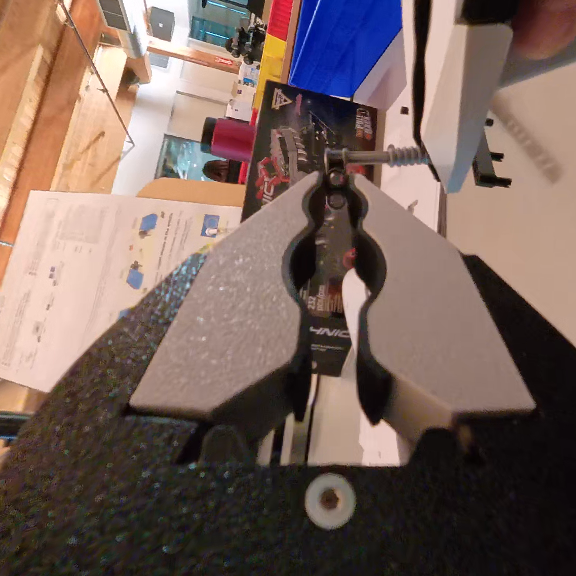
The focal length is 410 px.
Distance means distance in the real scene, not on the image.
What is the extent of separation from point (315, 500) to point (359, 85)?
61.2cm

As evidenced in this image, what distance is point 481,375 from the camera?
0.069m

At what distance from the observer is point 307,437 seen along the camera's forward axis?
59.4cm

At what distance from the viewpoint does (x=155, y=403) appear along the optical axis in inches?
2.82

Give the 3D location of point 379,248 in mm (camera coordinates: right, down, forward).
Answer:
(22, -10, 96)

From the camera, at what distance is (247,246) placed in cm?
10.0

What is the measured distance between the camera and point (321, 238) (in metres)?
0.429

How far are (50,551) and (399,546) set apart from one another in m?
0.040

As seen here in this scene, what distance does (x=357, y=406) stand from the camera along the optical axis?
0.417 metres

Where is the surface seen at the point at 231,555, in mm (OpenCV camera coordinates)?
(-6, 29, 52)

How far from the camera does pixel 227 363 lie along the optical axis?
76mm

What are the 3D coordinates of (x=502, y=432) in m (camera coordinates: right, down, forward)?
(0.033, 0.021, 0.063)

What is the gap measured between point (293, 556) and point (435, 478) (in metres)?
0.019

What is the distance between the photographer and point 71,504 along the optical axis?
62mm

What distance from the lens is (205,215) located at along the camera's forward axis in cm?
56.9
